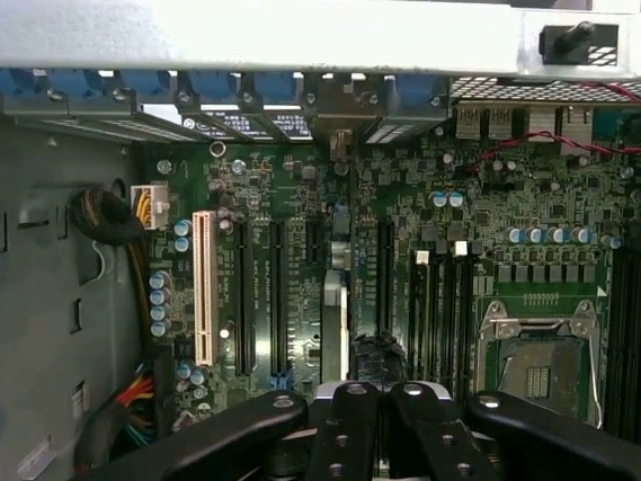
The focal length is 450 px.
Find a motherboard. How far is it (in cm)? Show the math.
Pixel: (294, 255)
Edge pixels: (151, 270), (613, 265)
Span in the image = √((613 − 151)² + (270 − 265)²) = 462 px
Physical span ≈ 27.4 cm
Depth = focal length × physical span ÷ span in the image = 450 × 27.4 ÷ 462 = 26.7 cm
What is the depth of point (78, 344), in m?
0.20
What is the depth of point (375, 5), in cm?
10.3
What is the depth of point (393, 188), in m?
0.26
